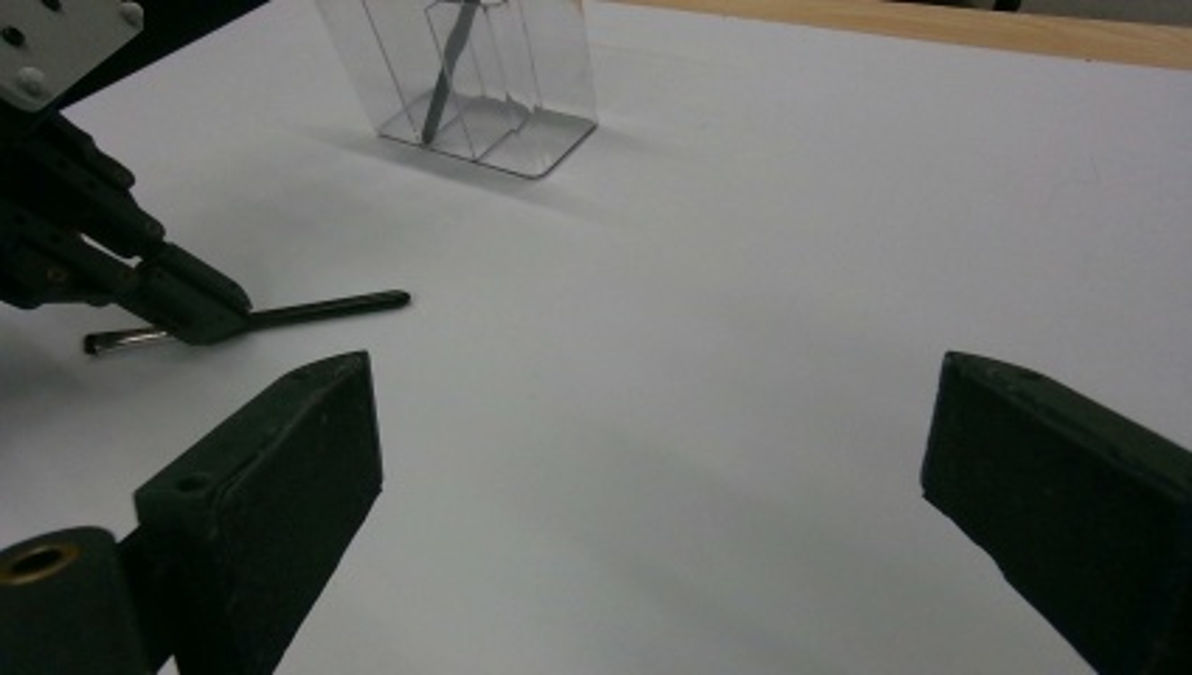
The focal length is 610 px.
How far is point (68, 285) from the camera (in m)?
0.214
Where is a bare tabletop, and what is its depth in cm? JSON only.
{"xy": [676, 367], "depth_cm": 22.2}
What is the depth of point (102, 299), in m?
0.224
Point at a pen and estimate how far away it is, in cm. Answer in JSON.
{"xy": [330, 305], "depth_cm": 26.3}
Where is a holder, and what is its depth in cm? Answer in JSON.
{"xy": [484, 85], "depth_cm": 27.8}
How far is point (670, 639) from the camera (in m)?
0.163
